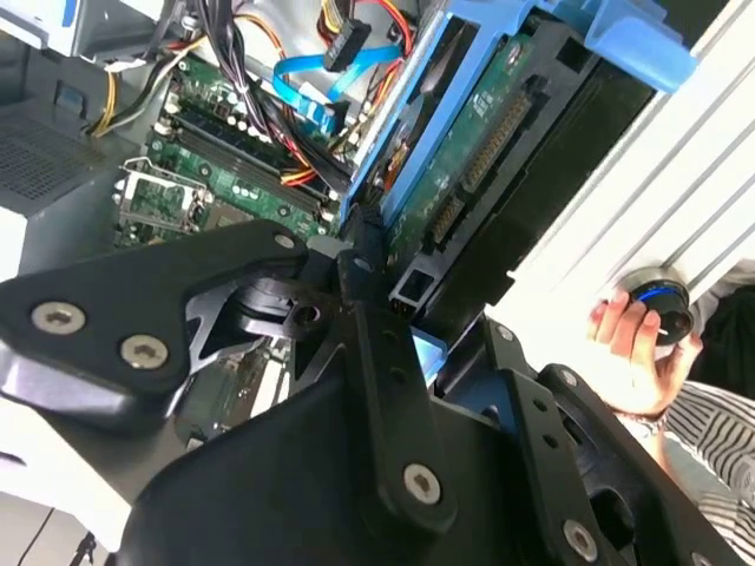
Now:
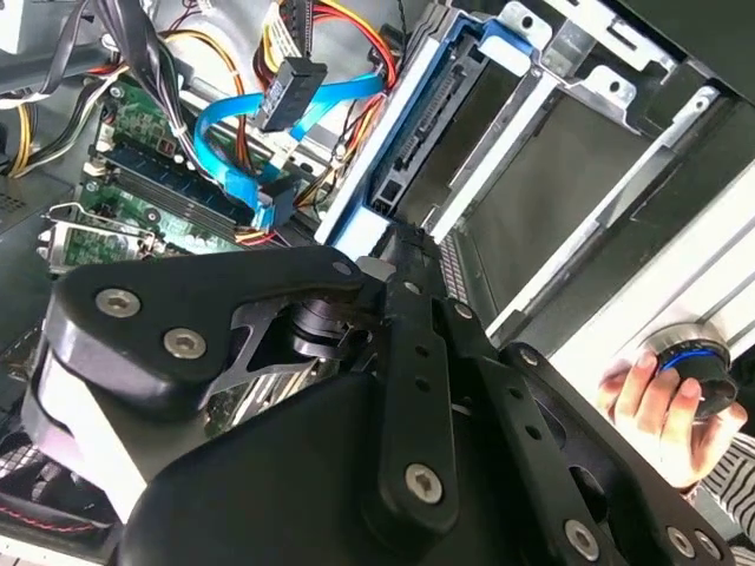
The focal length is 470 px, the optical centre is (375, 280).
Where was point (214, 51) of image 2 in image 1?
[264, 32]
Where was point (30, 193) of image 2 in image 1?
[106, 151]
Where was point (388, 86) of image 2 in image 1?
[405, 53]
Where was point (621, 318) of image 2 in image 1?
[597, 263]
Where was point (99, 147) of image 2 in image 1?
[169, 110]
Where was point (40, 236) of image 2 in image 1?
[116, 184]
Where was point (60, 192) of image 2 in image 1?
[128, 152]
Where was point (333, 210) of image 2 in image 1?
[368, 138]
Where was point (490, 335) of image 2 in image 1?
hidden
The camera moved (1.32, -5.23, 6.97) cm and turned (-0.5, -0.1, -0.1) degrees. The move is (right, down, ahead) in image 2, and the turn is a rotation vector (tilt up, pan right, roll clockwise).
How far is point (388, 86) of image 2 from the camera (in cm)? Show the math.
Match in image 1: (405, 53)
Lens distortion: small
With the camera's turn undone = (405, 53) rotated by (0.5, 0.1, 0.1) degrees = (406, 48)
Shift in y = 48 - 86 = -38 px
Pixels from centre = 48 - 280 = -232 px
Depth = (focal length * move down - pixels from centre * move ahead) / shift = (470 * (-5.23) - (-232) * 6.97) / (-38) = (-2458.1 - (-1617.04)) / (-38) = -841.06 / (-38) = 22.1 cm
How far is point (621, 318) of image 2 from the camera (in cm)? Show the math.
Match in image 1: (597, 263)
Lens distortion: small
With the camera's turn undone = (597, 263) rotated by (0.5, 0.1, 0.1) degrees = (598, 259)
Shift in y = 259 - 318 = -59 px
Pixels from centre = 259 - 280 = -21 px
Depth = (focal length * move down - pixels from centre * move ahead) / shift = (470 * (-5.23) - (-21) * 6.97) / (-59) = (-2458.1 - (-146.37)) / (-59) = -2311.73 / (-59) = 39.2 cm
